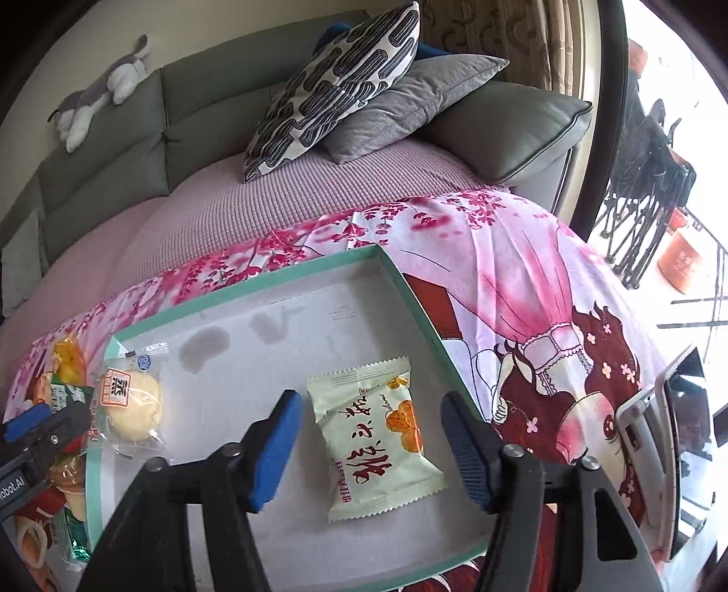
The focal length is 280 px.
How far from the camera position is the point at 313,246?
29.6 cm

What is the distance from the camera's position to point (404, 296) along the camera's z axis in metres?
0.209

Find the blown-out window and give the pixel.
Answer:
[673, 136]

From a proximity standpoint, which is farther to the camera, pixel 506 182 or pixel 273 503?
pixel 506 182

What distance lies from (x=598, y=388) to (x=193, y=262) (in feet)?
1.497

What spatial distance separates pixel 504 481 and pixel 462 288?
0.193 m

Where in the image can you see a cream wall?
(91, 27)

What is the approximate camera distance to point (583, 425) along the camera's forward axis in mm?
142

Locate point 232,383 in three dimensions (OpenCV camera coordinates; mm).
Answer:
(-106, 48, 194)

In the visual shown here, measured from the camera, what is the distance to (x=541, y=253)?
0.257m

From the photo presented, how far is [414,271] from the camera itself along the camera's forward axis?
25.6 centimetres

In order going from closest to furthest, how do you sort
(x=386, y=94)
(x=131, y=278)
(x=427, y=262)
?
(x=427, y=262), (x=131, y=278), (x=386, y=94)

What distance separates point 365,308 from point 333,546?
0.583ft

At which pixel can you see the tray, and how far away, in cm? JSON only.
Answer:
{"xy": [349, 315], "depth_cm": 22.7}

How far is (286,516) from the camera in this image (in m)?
0.132

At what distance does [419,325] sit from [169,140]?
1.021 meters

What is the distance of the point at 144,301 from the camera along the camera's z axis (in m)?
0.279

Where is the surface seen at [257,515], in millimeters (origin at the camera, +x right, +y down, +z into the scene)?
(-68, 119, 132)

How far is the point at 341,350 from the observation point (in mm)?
206

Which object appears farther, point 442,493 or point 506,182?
point 506,182
